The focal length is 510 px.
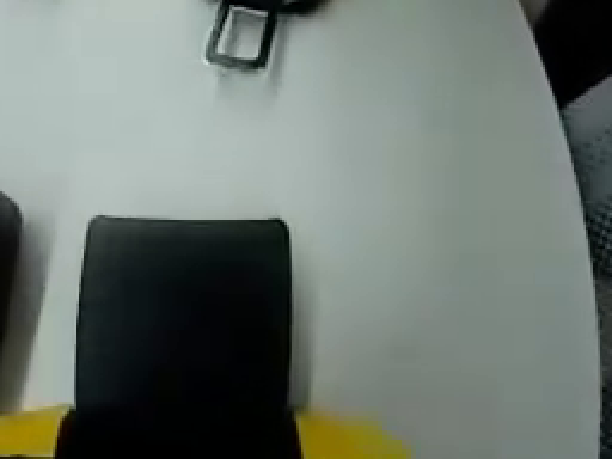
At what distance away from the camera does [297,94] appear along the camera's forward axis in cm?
17.1

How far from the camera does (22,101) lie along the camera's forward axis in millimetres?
152

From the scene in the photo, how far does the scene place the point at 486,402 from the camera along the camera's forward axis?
144 millimetres

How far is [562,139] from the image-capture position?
0.611ft

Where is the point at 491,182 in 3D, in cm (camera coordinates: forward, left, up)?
(17.2, -6.7, 1.5)

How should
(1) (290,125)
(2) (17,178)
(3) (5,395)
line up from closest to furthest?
(3) (5,395), (2) (17,178), (1) (290,125)

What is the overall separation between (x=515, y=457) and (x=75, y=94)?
189 mm

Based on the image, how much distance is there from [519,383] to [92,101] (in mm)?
170

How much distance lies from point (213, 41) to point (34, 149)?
2.85 inches

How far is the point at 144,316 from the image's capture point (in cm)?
10.1

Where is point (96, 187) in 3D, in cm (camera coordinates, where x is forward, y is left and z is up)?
(14.6, 6.4, 1.2)

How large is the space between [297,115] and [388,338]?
0.254ft

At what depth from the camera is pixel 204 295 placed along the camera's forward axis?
0.345 feet

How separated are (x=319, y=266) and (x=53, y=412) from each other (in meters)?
0.084

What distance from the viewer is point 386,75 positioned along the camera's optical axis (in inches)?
7.13

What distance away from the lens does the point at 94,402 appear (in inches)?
3.75

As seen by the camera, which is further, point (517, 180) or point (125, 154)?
point (517, 180)

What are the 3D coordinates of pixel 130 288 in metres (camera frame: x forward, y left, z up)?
(0.102, 0.037, -0.013)

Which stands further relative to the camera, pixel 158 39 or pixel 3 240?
pixel 158 39

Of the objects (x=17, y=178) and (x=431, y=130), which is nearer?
(x=17, y=178)

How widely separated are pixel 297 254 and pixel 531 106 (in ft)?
0.385

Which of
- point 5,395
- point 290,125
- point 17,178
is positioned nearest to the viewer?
point 5,395

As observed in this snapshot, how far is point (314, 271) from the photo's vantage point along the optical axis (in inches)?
5.88
